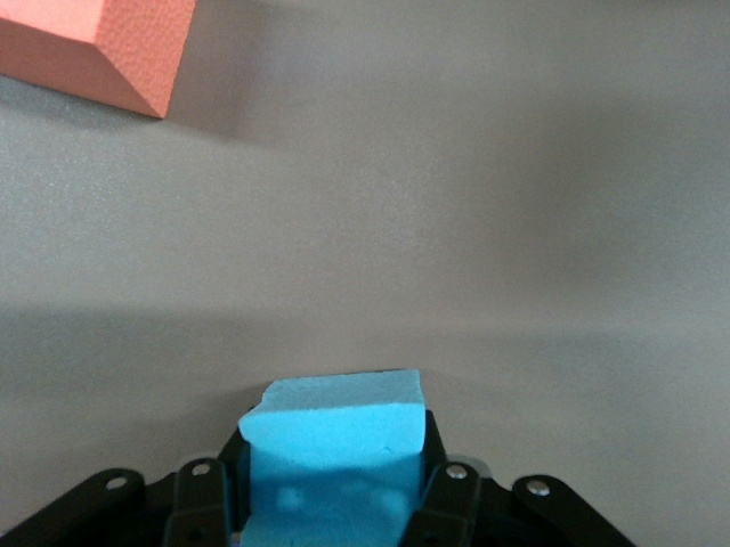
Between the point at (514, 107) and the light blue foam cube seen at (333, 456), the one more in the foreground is the light blue foam cube seen at (333, 456).
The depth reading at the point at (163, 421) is 17.5 cm.
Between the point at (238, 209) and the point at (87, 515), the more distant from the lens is the point at (238, 209).
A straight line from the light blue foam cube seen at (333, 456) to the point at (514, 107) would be 16.2 cm long.
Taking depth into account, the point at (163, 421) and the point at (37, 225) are 9.0 cm apart.
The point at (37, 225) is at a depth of 16.7 cm.
